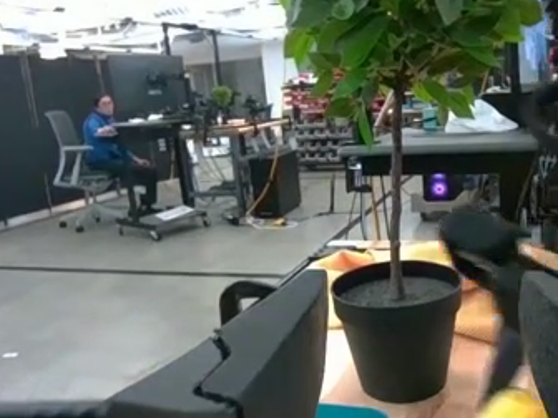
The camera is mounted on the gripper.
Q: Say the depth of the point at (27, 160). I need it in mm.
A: 5076 millimeters
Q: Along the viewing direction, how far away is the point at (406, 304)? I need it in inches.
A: 18.4 inches
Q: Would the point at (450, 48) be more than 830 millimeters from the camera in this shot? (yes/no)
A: No
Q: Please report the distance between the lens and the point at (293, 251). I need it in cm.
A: 355.9 centimeters
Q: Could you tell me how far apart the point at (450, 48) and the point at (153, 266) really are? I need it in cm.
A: 338.4 centimeters
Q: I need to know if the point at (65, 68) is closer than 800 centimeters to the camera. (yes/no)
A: Yes
